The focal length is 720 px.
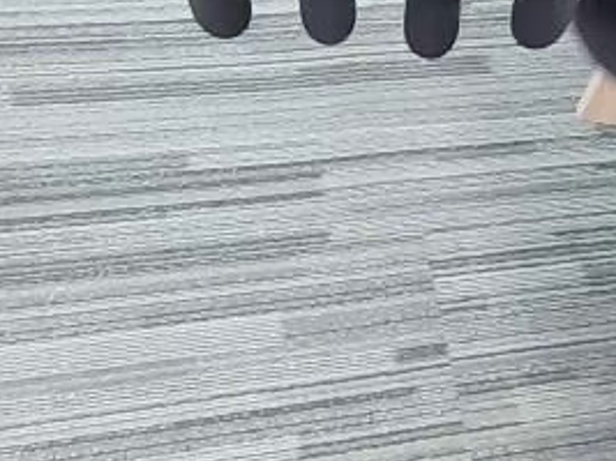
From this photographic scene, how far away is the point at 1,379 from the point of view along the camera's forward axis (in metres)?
0.49

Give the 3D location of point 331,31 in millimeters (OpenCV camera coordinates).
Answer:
(6, -52, 183)

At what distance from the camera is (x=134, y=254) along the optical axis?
0.54 m

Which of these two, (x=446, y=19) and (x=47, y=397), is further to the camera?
(x=47, y=397)

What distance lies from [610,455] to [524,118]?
0.28 metres

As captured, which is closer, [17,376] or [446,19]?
[446,19]

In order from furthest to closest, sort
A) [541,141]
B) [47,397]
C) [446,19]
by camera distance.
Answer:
[541,141] → [47,397] → [446,19]

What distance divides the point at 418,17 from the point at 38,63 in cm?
52.3

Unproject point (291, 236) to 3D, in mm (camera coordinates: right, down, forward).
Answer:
(-12, 4, 550)

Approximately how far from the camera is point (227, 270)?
1.753 feet

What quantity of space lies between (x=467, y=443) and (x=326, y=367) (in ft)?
0.34

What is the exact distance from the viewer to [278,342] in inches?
20.01

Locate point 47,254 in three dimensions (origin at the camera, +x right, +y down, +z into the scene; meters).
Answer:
(-0.188, 0.017, 0.536)

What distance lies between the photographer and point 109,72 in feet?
2.04

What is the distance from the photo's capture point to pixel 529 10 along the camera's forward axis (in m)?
0.16

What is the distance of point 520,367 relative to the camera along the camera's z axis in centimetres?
50.1

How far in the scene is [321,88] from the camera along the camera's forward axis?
625 millimetres

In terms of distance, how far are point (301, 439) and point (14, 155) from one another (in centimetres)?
31.3

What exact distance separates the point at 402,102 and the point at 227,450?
320mm

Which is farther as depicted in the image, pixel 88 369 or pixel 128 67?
pixel 128 67

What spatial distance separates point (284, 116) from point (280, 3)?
135 mm

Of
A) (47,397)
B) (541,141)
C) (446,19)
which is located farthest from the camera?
(541,141)

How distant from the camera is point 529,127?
1.994ft
